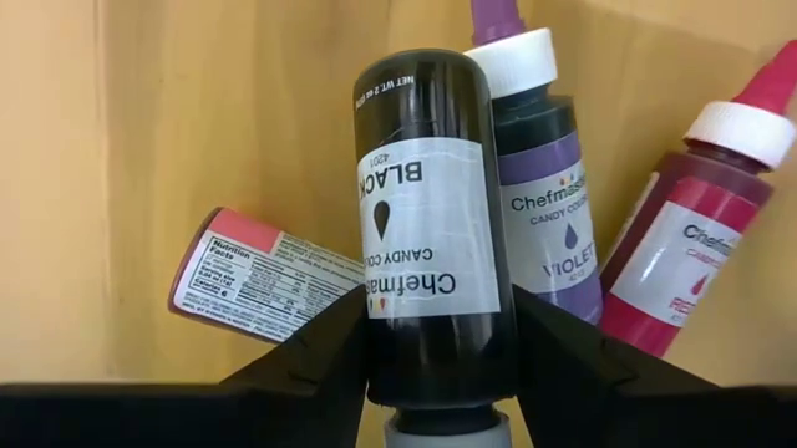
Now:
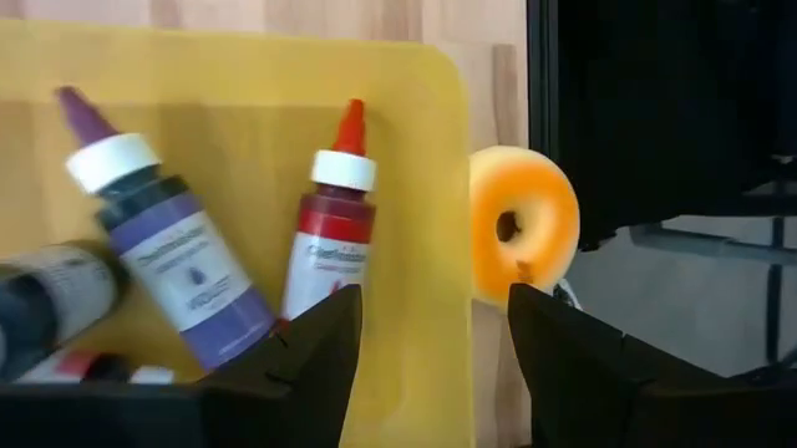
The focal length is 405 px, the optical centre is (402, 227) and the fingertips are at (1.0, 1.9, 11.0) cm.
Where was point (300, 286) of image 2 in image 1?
[665, 274]
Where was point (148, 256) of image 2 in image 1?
[529, 200]
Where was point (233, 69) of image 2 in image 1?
out of view
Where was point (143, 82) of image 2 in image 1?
out of view
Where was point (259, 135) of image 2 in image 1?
[628, 63]
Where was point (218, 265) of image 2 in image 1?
[588, 229]
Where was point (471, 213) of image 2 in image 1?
out of view
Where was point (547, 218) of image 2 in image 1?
out of view
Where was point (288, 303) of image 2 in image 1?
[628, 290]
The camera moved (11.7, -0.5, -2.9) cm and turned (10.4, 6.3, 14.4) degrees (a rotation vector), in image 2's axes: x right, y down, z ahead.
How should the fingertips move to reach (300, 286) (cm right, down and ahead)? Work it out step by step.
In image 1: (665, 274)
Lens distortion: small
With the camera's turn undone = (665, 274) rotated by (-10.4, -6.3, -14.4) degrees = (623, 285)
Disparity in x = 623 - 300 = 323 px
Pixels from centre = 623 - 402 = 221 px
Depth = (focal length * move right - pixels from centre * move ahead) / disparity = (405 * 11.7 - 221 * (-2.9)) / 323 = (4738.5 - (-640.9)) / 323 = 5379.4 / 323 = 16.7 cm
Right of the camera = (x - centre x) * depth / focal length = (300 - 402) * 16.7 / 405 = -4.2 cm
Down from the camera = (y - centre y) * depth / focal length = (286 - 227) * 16.7 / 405 = 2.4 cm
Offset = (right, down, depth) - fingertips = (-4.2, 2.4, 16.7) - (1.0, 1.9, 11.0) = (-5.2, 0.5, 5.7) cm
Between the fingers? no
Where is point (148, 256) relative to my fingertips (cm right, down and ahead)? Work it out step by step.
In image 1: (529, 200)
Lens distortion: small
With the camera's turn undone = (529, 200) rotated by (-10.4, -6.3, -14.4) degrees = (480, 248)
Disparity in x = 480 - 148 = 332 px
Pixels from centre = 480 - 402 = 78 px
Depth = (focal length * move right - pixels from centre * move ahead) / disparity = (405 * 11.7 - 78 * (-2.9)) / 332 = (4738.5 - (-226.2)) / 332 = 4964.7 / 332 = 15.0 cm
Right of the camera = (x - centre x) * depth / focal length = (148 - 402) * 15.0 / 405 = -9.4 cm
Down from the camera = (y - centre y) * depth / focal length = (256 - 227) * 15.0 / 405 = 1.1 cm
Offset = (right, down, depth) - fingertips = (-9.4, 1.1, 15.0) - (1.0, 1.9, 11.0) = (-10.4, -0.8, 4.0) cm
Between the fingers? no
